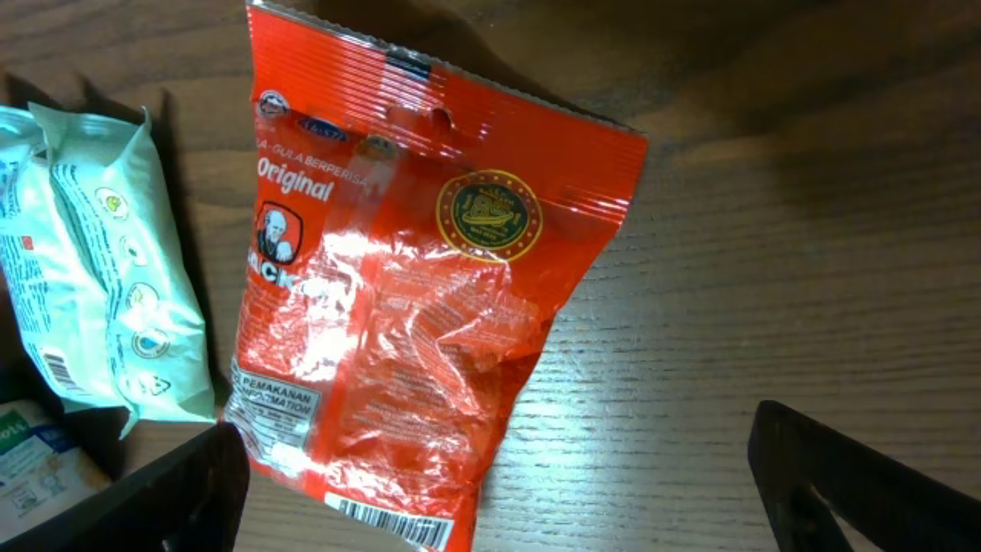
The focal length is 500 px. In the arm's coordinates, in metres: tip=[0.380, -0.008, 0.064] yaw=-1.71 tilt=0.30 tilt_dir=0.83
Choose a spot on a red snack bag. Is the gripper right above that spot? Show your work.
Red snack bag: at (448, 189)
Spot straight below the gripper: (533, 342)
Gap right in the picture: about -0.023 m
Gap up in the picture: about 0.045 m
Picture right, in the arm's axes = (cos(yaw), sin(yaw)) = (cos(-1.71), sin(-1.71)) = (-0.139, -0.990)
Picture up, in the arm's axes = (-sin(yaw), cos(yaw)) = (0.990, -0.139)
Move = gap right * picture right + gap up * picture up = -0.023 * (-0.139, -0.990) + 0.045 * (0.990, -0.139) = (0.048, 0.017) m
Goal = tip + move = (0.380, -0.008) + (0.048, 0.017) = (0.428, 0.009) m
Length of the move = sqrt(0.048^2 + 0.017^2) = 0.051 m
Lined up (within 0.02 m)? 0.051 >= 0.02, so no
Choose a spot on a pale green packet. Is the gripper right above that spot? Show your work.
Pale green packet: at (111, 322)
Spot straight below the gripper: (533, 342)
Gap right in the picture: about -0.163 m
Gap up in the picture: about -0.010 m, ignoring height (the point only appears above the landing spot because of the viewpoint)
Picture right, in the arm's axes = (cos(yaw), sin(yaw)) = (cos(-1.71), sin(-1.71)) = (-0.139, -0.990)
Picture up, in the arm's axes = (-sin(yaw), cos(yaw)) = (0.990, -0.139)
Move = gap right * picture right + gap up * picture up = -0.163 * (-0.139, -0.990) + (-0.010) * (0.990, -0.139) = (0.013, 0.163) m
Goal = tip + move = (0.380, -0.008) + (0.013, 0.163) = (0.393, 0.155) m
Length of the move = sqrt(0.013^2 + 0.163^2) = 0.164 m
Lined up (within 0.02 m)? 0.164 >= 0.02, so no
